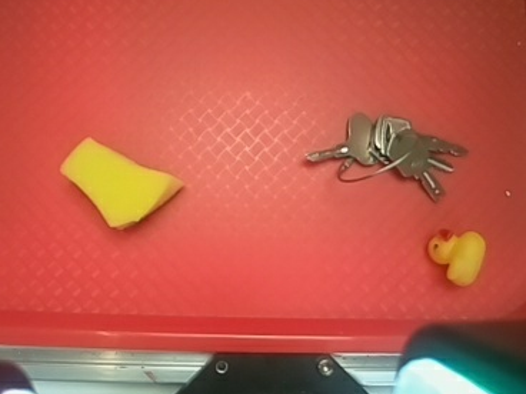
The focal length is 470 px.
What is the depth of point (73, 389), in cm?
28.5
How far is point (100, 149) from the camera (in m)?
0.27
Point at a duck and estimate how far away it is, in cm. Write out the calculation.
Position in the image: (462, 250)
Edge pixels: (430, 257), (483, 259)
Span in pixels = √((483 - 430)² + (259 - 257)²) = 53 px
Physical span ≈ 2.9 cm
Distance from the camera = focal length × physical span / span in pixels = 470 × 2.9 / 53 = 25.7 cm
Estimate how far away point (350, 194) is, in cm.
29.1
